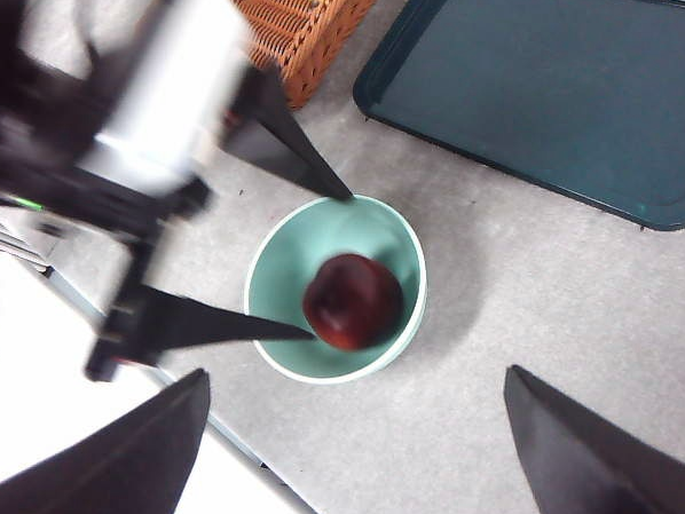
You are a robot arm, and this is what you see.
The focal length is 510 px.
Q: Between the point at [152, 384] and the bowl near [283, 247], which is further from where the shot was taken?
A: The point at [152, 384], it's more distant.
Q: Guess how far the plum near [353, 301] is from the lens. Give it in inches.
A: Around 11.7 inches.
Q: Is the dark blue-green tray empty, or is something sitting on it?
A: it looks empty
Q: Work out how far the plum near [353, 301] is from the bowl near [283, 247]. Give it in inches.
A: Estimated: 3.1 inches.
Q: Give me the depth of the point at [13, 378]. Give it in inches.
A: Roughly 18.6 inches from the viewpoint.
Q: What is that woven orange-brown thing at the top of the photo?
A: a wicker basket
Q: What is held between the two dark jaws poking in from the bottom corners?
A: nothing
